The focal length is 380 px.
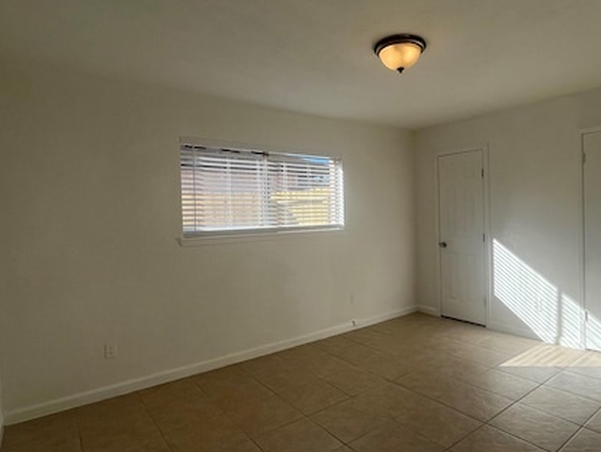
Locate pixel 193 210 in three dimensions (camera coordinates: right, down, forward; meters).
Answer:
(-0.92, -0.14, 3.43)

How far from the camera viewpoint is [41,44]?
2489 mm

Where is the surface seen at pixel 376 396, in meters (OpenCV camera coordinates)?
(0.59, 1.28, 2.82)

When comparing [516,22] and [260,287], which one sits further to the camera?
[260,287]

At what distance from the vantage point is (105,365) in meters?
3.04

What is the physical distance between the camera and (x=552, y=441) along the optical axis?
2.13m

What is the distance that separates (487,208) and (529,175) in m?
0.58

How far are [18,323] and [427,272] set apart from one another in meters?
4.23

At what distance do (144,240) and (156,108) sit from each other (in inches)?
42.9

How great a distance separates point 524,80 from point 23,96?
380 centimetres

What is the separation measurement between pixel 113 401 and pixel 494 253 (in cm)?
391

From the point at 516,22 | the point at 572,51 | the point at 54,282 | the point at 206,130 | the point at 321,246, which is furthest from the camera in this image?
the point at 321,246

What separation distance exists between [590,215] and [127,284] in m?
4.11

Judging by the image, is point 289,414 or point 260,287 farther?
point 260,287

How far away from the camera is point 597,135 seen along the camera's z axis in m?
3.21

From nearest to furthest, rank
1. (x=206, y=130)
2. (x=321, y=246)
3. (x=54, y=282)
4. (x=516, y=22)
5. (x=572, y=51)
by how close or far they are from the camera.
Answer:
(x=516, y=22) → (x=572, y=51) → (x=54, y=282) → (x=206, y=130) → (x=321, y=246)

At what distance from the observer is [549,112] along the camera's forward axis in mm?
3545

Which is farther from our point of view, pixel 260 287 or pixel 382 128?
pixel 382 128

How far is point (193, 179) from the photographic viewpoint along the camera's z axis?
3419mm

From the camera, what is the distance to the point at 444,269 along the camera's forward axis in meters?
4.69

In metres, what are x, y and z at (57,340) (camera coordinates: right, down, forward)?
(-1.71, 0.82, 2.88)

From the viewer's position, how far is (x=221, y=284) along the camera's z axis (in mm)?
3547

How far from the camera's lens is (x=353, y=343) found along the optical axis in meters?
3.97
